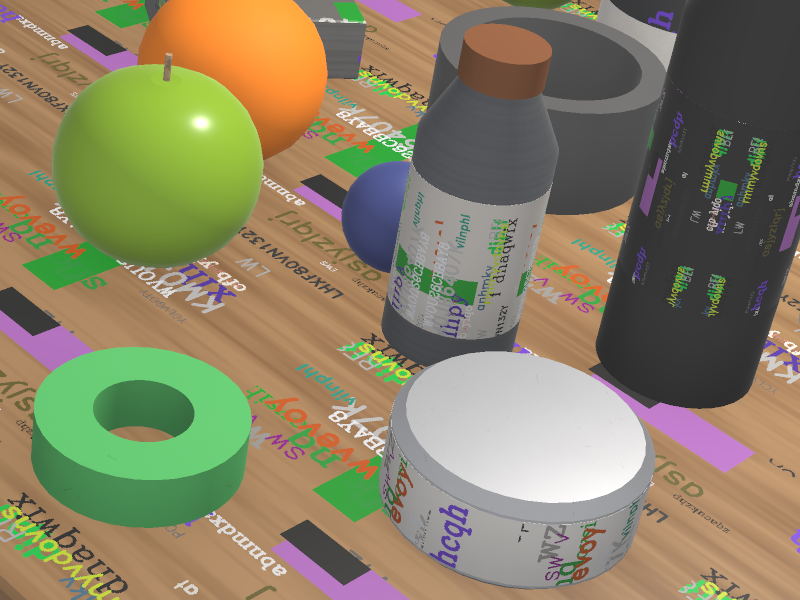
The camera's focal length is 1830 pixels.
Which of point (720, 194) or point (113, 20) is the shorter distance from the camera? Point (720, 194)
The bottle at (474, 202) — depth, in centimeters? 62 cm
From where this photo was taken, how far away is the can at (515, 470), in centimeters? 56 cm
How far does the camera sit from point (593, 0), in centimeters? 95 cm
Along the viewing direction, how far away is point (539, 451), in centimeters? 57 cm
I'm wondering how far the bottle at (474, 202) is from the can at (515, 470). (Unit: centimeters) 10 cm
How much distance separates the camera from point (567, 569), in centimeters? 56 cm
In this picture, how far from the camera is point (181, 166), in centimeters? 64 cm
